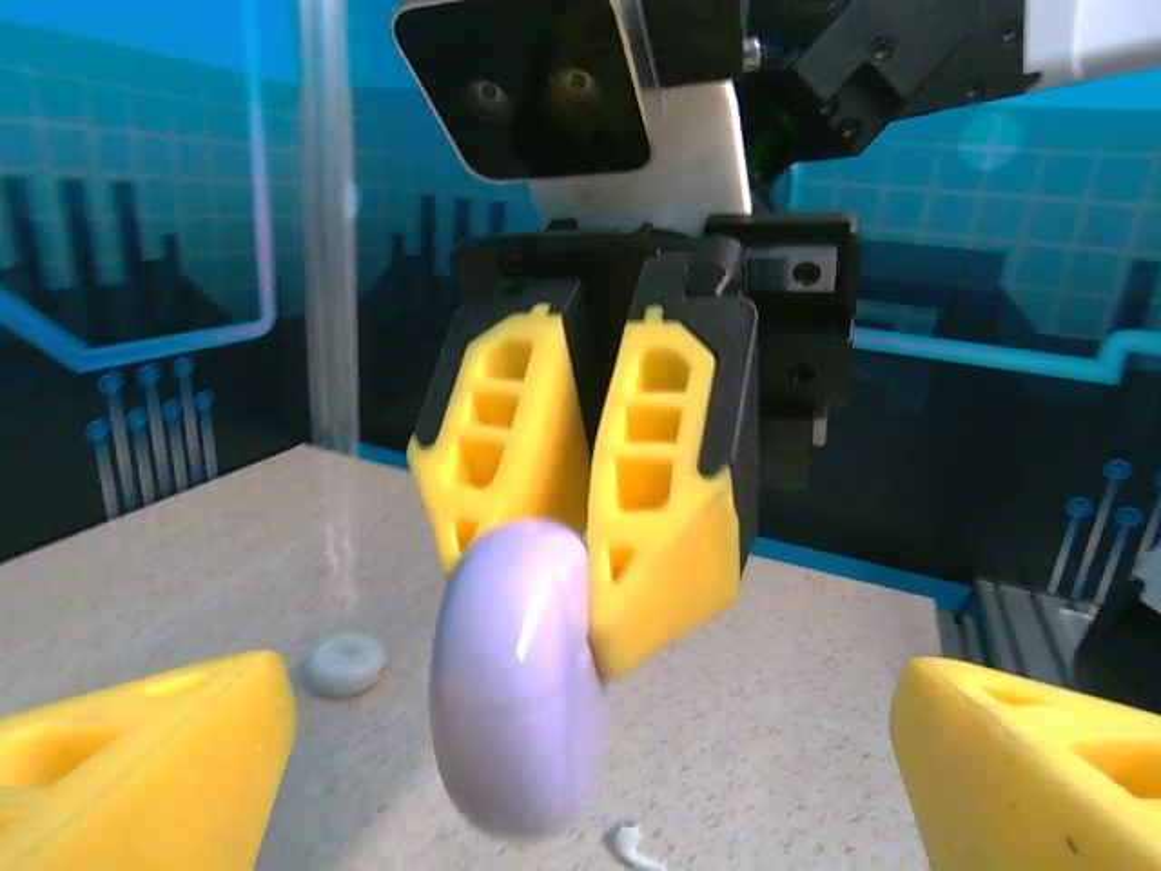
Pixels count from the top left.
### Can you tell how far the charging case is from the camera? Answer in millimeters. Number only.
95

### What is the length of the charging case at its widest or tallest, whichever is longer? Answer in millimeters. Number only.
45

